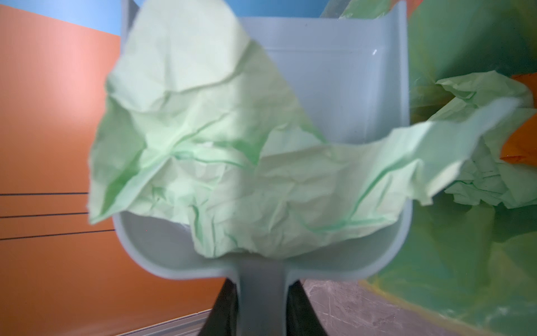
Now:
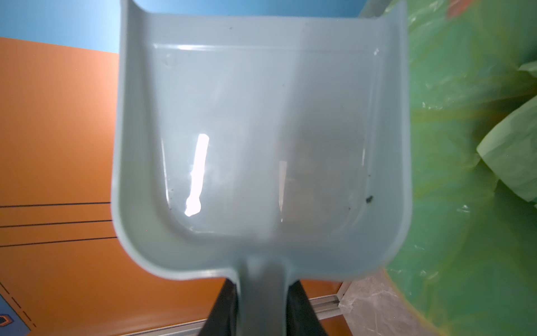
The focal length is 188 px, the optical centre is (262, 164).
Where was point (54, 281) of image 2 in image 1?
out of view
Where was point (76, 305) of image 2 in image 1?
out of view
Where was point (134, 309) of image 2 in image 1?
[76, 318]
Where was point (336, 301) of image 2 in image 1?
hidden
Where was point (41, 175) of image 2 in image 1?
out of view
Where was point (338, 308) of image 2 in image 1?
hidden
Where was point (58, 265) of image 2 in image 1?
out of view
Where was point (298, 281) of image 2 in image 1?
on the gripper
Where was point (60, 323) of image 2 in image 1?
out of view
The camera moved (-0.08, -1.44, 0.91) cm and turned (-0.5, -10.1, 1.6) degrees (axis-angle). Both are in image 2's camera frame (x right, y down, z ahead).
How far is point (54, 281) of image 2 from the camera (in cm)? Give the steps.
Same point in image 1: out of view, so can't triangulate
Depth by eye ~ 35.0 cm
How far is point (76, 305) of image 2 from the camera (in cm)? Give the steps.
Same point in image 1: out of view, so can't triangulate
Depth by eye ~ 39.2 cm
